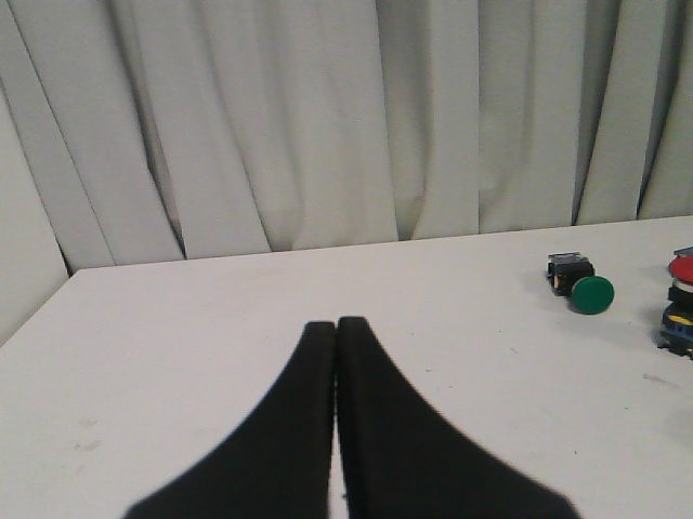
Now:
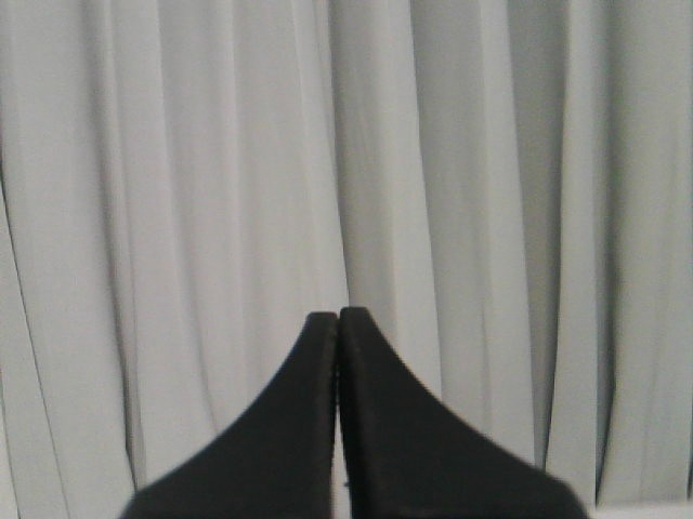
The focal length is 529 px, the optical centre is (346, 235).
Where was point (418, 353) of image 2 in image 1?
[457, 35]
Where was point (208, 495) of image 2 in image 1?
on the gripper
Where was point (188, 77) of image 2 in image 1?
out of view
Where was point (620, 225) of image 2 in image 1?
out of view
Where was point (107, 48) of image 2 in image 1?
out of view
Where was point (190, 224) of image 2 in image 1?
out of view
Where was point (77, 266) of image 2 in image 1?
out of view
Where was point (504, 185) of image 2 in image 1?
out of view
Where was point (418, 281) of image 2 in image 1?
out of view
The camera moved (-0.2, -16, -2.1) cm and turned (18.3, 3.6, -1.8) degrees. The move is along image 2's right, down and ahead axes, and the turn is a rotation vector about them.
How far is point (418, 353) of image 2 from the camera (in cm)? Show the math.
In image 1: (457, 35)
Lens distortion: small
Without the rotation = (457, 35) rotated by (-18.3, -3.6, 1.8) degrees = (420, 217)
Disparity in y = 217 − 353 = -136 px
Pixels from centre = 217 − 235 = -18 px
Depth = (focal length × move down − pixels from centre × move ahead) ÷ disparity = (529 × (-16) − (-18) × (-2.1)) ÷ (-136) = (-8464 − 37.8) ÷ (-136) = -8501.8 ÷ (-136) = 62.5 cm
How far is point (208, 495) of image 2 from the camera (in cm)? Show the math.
In image 1: it moves with the camera, so can't triangulate
Depth ≈ 6.0 cm
